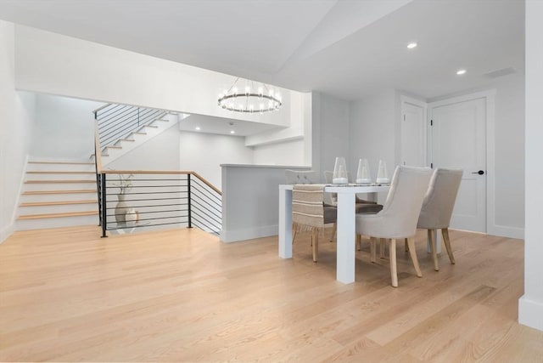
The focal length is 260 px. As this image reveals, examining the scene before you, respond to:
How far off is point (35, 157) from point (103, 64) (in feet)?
8.53

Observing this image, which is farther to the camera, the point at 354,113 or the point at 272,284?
the point at 354,113

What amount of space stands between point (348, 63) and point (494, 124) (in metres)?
2.44

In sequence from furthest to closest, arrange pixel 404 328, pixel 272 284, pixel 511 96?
1. pixel 511 96
2. pixel 272 284
3. pixel 404 328

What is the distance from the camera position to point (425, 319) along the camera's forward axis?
147cm

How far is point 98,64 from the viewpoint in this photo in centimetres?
432

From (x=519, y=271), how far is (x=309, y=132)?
289 centimetres

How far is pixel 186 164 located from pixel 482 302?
6.77m

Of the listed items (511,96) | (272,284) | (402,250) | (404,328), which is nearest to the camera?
(404,328)

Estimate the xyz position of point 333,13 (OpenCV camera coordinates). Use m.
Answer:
(0.62, -1.70, 2.66)

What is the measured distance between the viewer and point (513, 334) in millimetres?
1327

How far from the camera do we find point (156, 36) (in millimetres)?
2609

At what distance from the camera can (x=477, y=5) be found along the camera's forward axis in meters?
2.07

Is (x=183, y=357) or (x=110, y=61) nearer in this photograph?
(x=183, y=357)

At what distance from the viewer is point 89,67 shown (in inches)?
167

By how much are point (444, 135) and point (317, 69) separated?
8.38ft

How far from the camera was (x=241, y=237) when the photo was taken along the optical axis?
3414 mm

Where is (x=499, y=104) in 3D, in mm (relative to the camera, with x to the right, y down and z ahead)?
(3232, -1095, 3721)

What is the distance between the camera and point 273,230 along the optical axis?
3727mm

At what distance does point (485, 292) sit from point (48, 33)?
20.4 ft

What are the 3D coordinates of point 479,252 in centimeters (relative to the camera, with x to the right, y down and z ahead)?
(225, 77, 283)

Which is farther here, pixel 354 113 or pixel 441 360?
pixel 354 113

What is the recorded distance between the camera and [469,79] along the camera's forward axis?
143 inches
